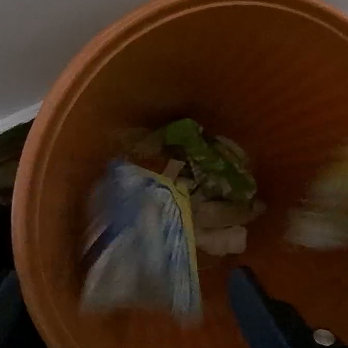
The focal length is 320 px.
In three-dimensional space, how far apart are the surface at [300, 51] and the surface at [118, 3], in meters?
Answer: 0.106 meters
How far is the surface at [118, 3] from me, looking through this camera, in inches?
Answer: 6.4 inches
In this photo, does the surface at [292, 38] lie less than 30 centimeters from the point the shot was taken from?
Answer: Yes
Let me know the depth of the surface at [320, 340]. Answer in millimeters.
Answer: 75 millimeters
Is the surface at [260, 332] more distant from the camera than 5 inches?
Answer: No
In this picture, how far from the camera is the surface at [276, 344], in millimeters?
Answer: 78 millimeters
